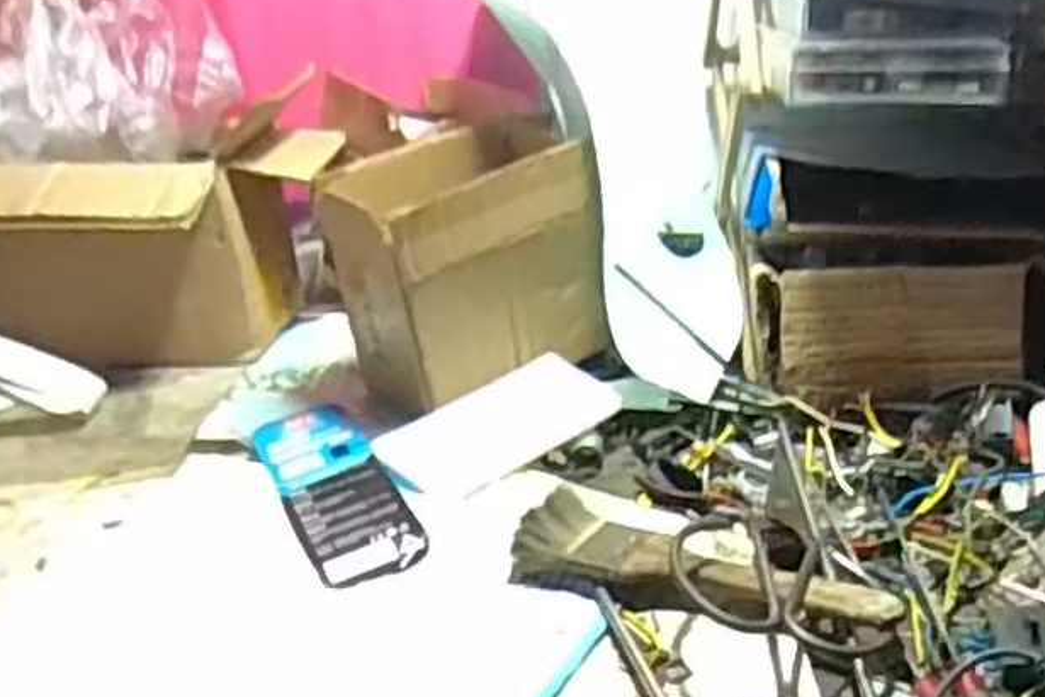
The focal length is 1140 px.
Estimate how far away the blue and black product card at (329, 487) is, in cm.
64.2
